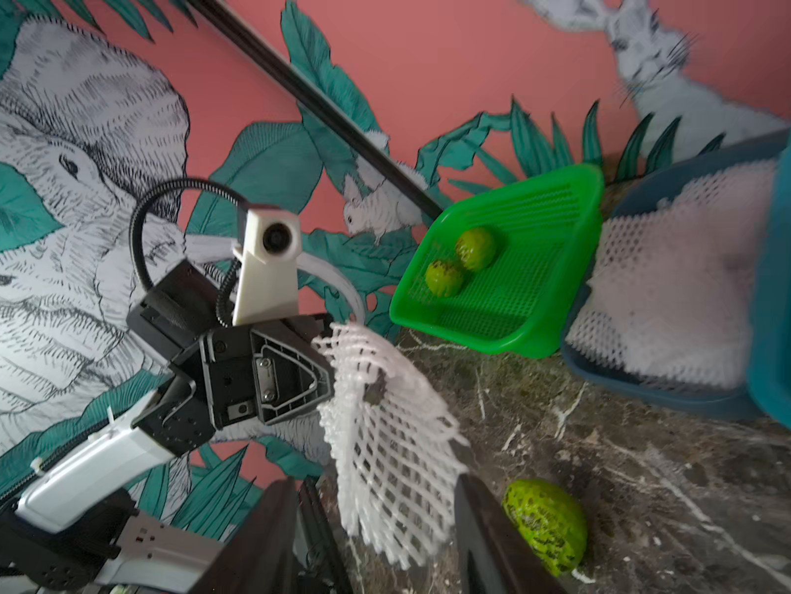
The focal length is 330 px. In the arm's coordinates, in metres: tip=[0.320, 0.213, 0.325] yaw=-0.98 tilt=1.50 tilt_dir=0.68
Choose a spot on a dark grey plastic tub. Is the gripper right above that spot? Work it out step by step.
Dark grey plastic tub: pixel (728, 405)
Spot straight below the gripper: below the image
Error right in the image ≈ 0.097 m
Error up in the image ≈ 0.120 m
Image right, in the arm's axes = (cos(yaw), sin(yaw)) = (cos(-0.98), sin(-0.98)) = (0.557, -0.830)
Image up, in the arm's axes = (-sin(yaw), cos(yaw)) = (0.830, 0.557)
Move = error right × image right + error up × image up = 0.097 × (0.557, -0.830) + 0.120 × (0.830, 0.557) = (0.154, -0.014) m
New position = tip + move = (0.320, 0.213) + (0.154, -0.014) = (0.474, 0.199) m
Distance to move = √(0.154² + (-0.014)²) = 0.155 m
Lined up (within 0.02 m)? 0.155 ≥ 0.02, so no
